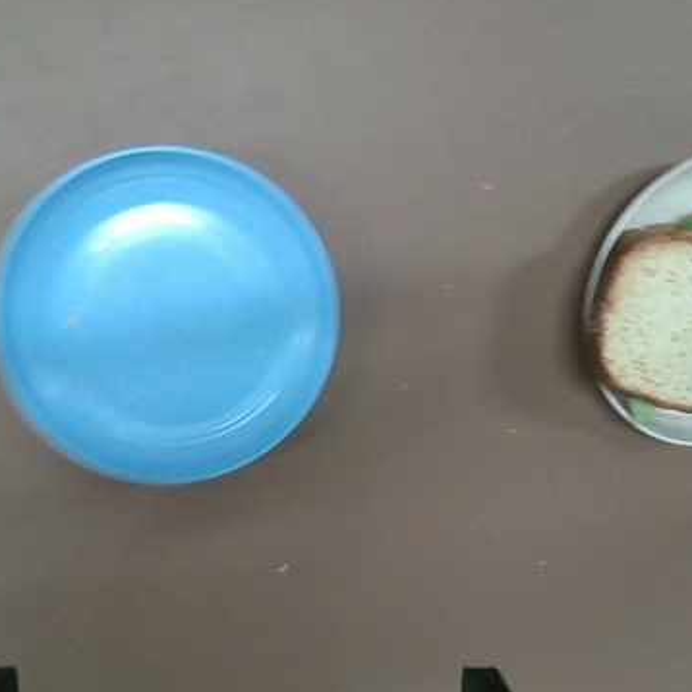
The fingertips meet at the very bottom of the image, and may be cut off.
Does the TCP fall short of the blue plate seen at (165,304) after 220 mm along its heading? Yes or no?
Yes.
Left or right: which way must the jaws travel to line up with the blue plate?
left
Where does the blue plate lie vertically with respect to the gripper's line of approach, according to the wrist camera?
Should be 93 mm up.
